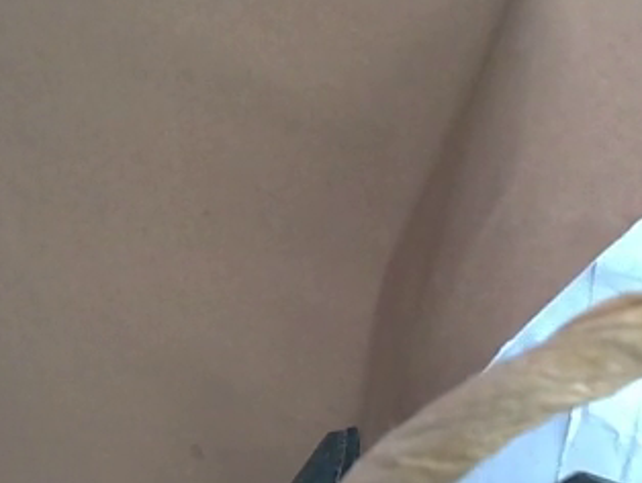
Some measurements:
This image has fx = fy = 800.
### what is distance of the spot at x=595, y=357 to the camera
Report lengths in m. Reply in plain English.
From where the picture was taken, the spot at x=595, y=357 is about 0.062 m away.

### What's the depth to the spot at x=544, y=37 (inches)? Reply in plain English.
From the viewpoint of this photo, the spot at x=544, y=37 is 4.3 in away.

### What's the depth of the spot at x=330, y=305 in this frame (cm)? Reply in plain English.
Looking through the camera, the spot at x=330, y=305 is about 14.6 cm away.

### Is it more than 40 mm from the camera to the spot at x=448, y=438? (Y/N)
Y.

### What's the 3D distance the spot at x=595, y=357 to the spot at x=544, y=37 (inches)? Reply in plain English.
The direct distance between the spot at x=595, y=357 and the spot at x=544, y=37 works out to 2.4 in.

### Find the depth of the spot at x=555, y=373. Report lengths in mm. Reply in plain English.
Seen from the camera, the spot at x=555, y=373 lies at a depth of 64 mm.

